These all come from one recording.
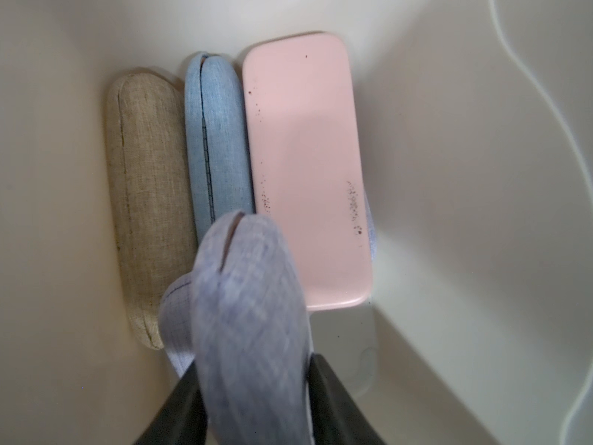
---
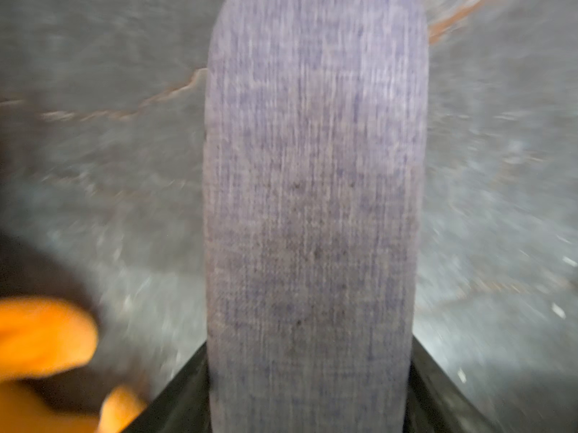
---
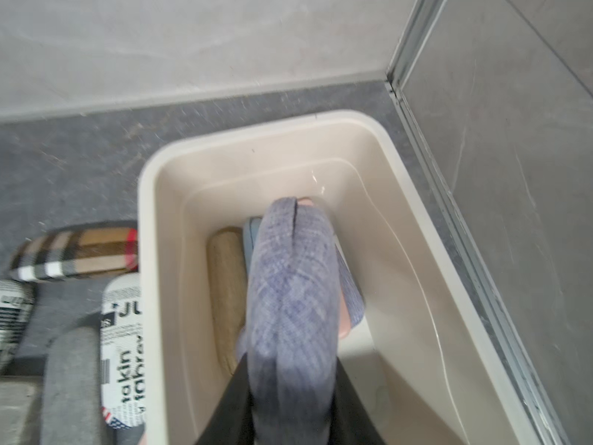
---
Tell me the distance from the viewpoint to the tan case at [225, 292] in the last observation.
About 282 millimetres.
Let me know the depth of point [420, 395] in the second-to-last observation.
About 69 millimetres.
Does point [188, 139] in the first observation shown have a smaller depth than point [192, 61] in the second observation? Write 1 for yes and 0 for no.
0
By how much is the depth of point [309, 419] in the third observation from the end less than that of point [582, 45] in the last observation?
185 millimetres.
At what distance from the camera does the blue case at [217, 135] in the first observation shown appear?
About 140 millimetres.
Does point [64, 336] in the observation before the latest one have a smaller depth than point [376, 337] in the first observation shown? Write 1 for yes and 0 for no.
1
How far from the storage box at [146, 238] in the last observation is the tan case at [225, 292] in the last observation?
About 117 millimetres.
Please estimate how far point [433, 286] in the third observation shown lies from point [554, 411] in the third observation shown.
About 354 millimetres.
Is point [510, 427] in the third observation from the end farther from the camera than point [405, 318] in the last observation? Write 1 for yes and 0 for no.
0
